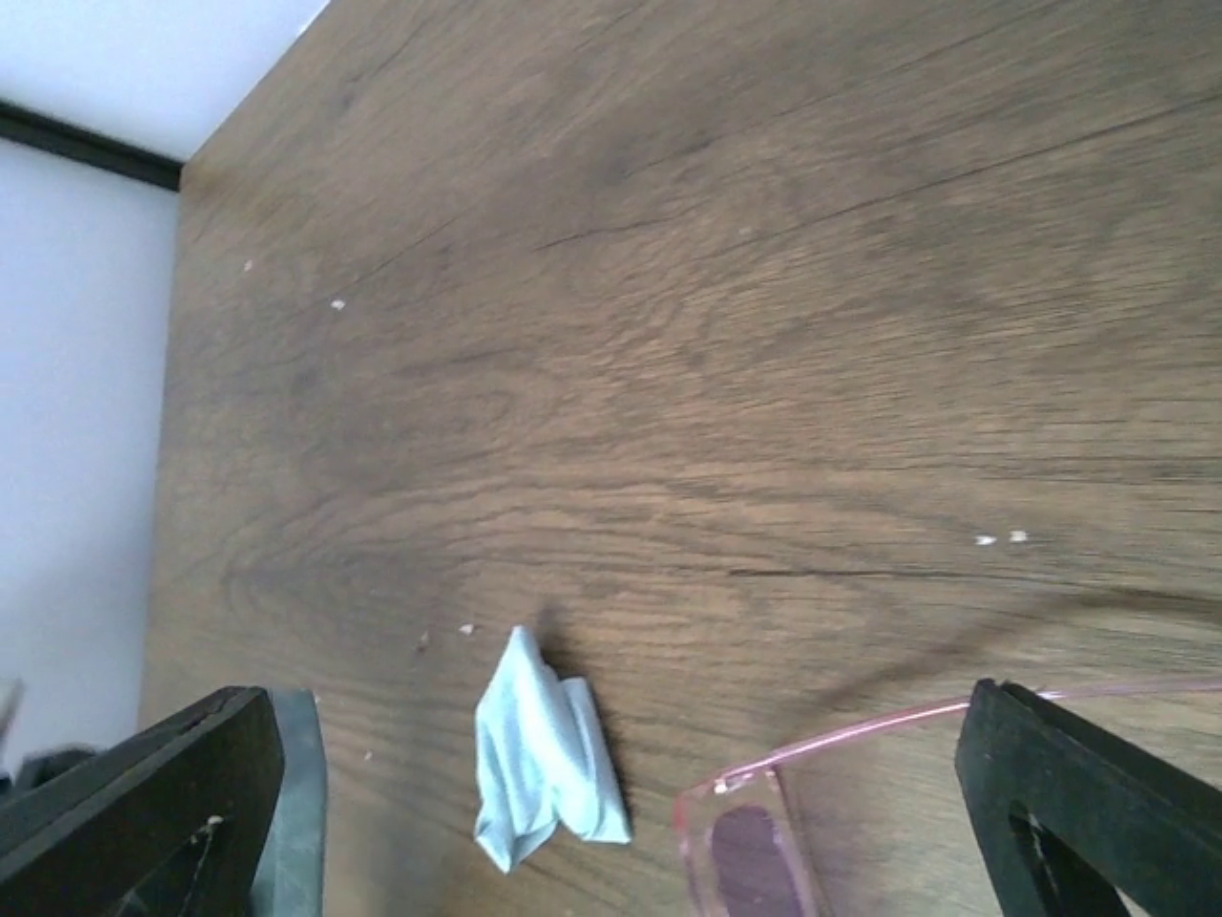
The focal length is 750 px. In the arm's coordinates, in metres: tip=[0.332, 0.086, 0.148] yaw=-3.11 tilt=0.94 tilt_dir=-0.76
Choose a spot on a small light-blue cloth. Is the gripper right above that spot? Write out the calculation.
Small light-blue cloth: pixel (545, 772)
Going straight down, the gripper lands at: (983, 657)
Gap right in the image ≈ -0.161 m
Gap up in the image ≈ -0.053 m
Image right, in the arm's axes = (cos(yaw), sin(yaw)) = (cos(-3.11), sin(-3.11)) = (-1.000, -0.032)
Image up, in the arm's axes = (-sin(yaw), cos(yaw)) = (0.032, -1.000)
Move = gap right * image right + gap up * image up = -0.161 * (-1.000, -0.032) + (-0.053) * (0.032, -1.000) = (0.159, 0.058) m
Target = tip + move = (0.332, 0.086) + (0.159, 0.058) = (0.491, 0.144) m
Length of the move = sqrt(0.159^2 + 0.058^2) = 0.169 m
Lined up (within 0.02 m)? 0.169 >= 0.02, so no
